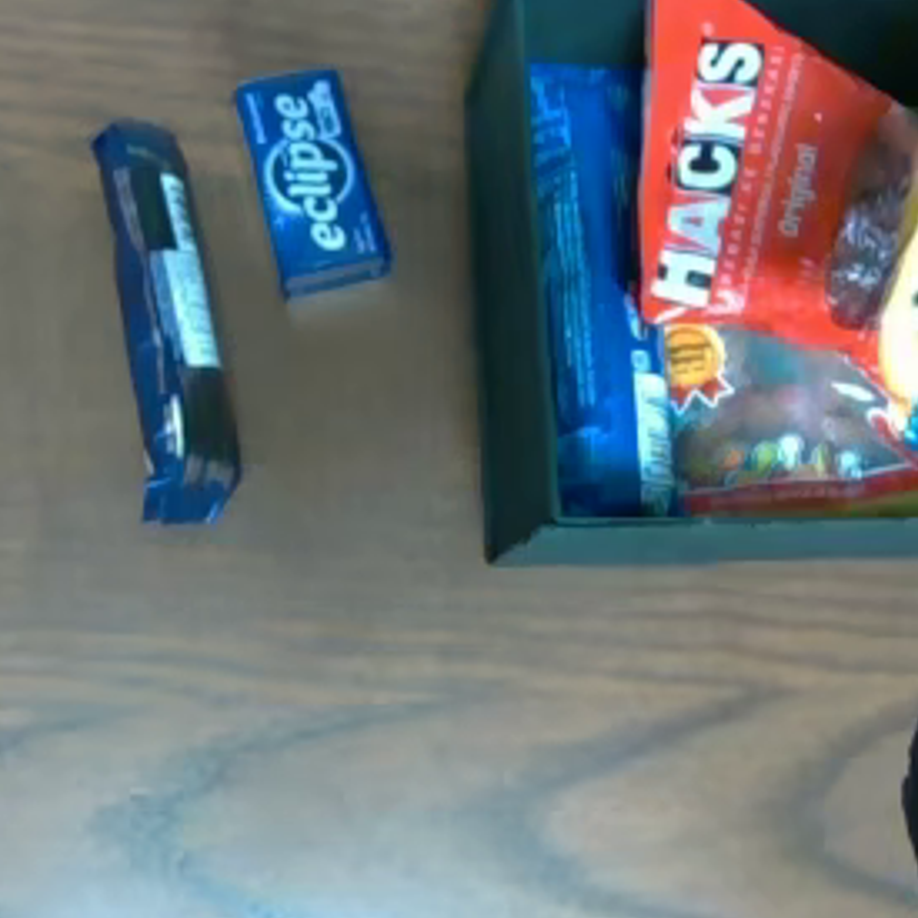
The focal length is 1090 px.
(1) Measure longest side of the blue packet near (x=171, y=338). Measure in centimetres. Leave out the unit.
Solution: 13.8
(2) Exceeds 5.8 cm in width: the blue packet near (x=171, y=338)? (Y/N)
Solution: N
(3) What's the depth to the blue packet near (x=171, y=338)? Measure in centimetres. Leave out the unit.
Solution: 34.7
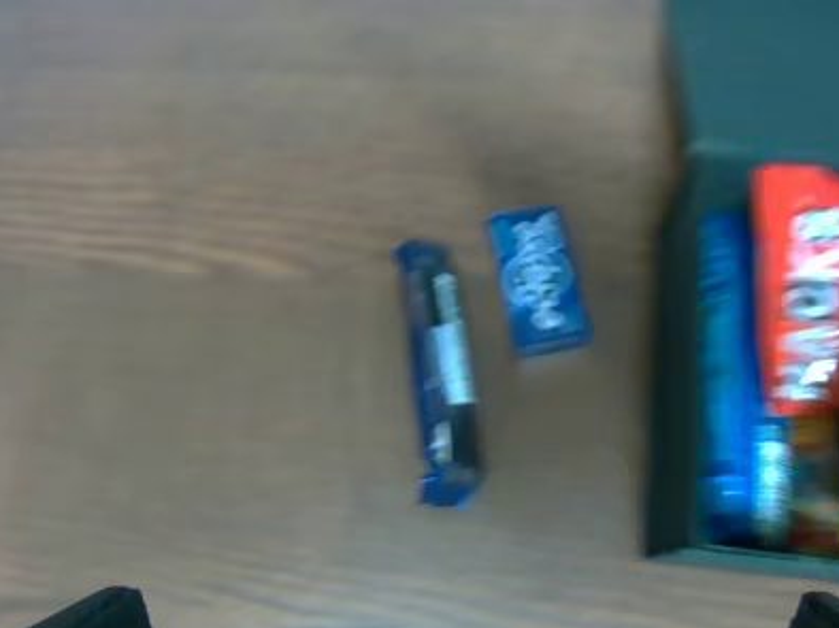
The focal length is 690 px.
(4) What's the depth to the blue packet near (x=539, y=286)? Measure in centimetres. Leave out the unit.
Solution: 35.7
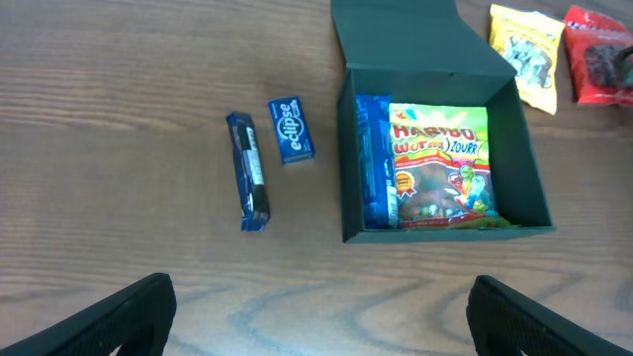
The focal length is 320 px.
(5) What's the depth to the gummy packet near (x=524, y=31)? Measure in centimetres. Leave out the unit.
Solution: 46.7
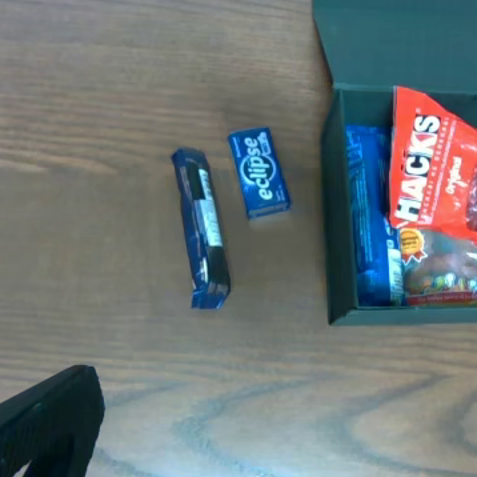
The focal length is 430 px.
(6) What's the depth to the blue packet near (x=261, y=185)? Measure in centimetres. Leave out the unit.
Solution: 37.5
